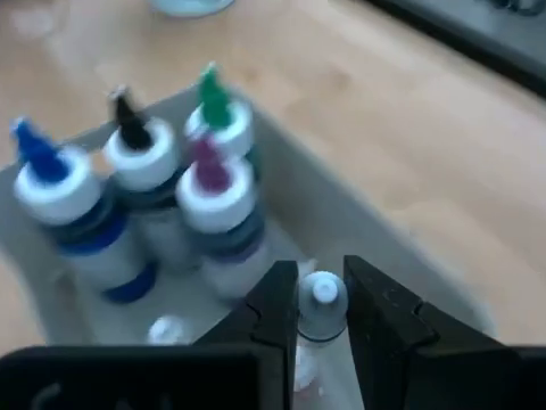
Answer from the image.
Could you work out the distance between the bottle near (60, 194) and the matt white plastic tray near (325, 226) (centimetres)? 12 cm or so.
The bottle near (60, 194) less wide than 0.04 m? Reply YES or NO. YES
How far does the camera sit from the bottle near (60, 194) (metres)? 0.14 m or so.
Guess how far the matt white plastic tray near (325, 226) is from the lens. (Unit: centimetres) Around 19 cm.
